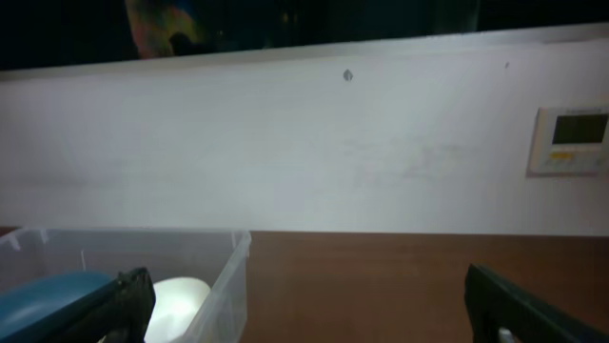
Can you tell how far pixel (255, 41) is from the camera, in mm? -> around 591 millimetres
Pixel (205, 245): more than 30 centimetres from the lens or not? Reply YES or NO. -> YES
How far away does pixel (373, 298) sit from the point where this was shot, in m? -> around 0.483 metres
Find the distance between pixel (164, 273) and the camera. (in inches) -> around 18.7 inches
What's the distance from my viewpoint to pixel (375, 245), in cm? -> around 62.8 centimetres
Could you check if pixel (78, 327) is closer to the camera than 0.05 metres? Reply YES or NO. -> NO
